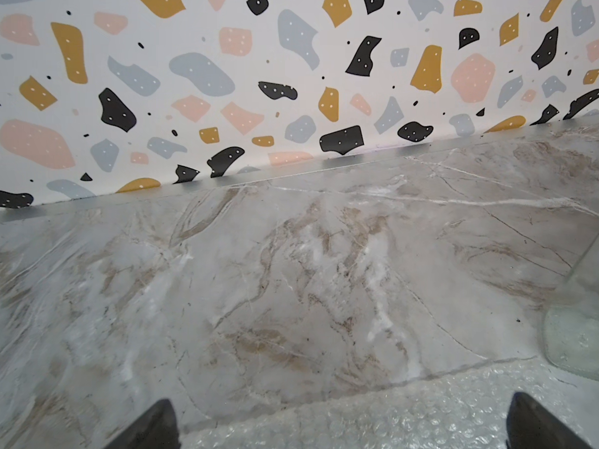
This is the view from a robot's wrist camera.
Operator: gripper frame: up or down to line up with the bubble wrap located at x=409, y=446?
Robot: down
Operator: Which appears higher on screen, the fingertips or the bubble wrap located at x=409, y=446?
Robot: the fingertips
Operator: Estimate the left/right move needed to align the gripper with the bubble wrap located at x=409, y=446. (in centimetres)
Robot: right 4.6
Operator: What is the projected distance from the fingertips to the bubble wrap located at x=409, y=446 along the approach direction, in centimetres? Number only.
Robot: 7.0
